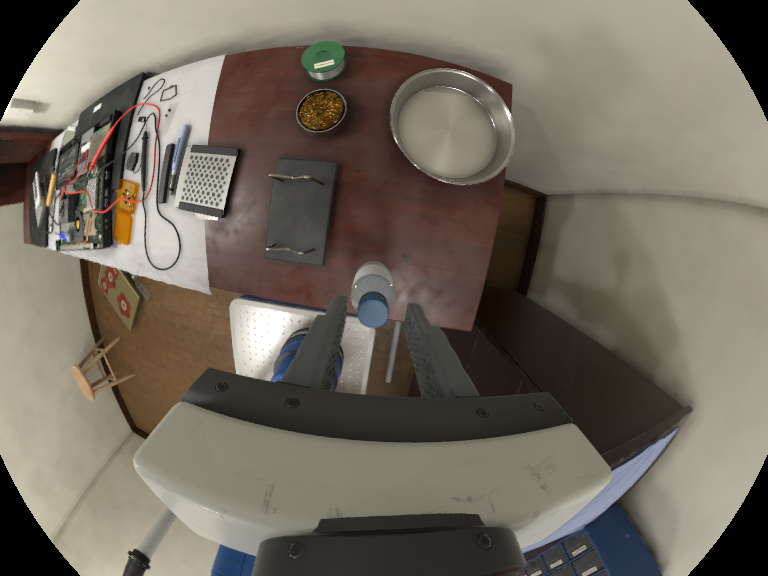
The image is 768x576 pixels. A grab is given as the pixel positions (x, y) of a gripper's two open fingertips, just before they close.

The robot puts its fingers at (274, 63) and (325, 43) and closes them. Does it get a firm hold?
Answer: No

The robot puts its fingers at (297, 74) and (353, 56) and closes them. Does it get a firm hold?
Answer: Yes

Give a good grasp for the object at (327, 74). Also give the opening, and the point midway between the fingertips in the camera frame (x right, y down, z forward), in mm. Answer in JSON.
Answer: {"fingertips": [[298, 73], [352, 57]], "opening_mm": 74, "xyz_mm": [-76, -288, 229]}

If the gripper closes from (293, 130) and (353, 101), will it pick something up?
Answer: Yes

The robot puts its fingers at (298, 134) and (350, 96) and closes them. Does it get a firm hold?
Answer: Yes

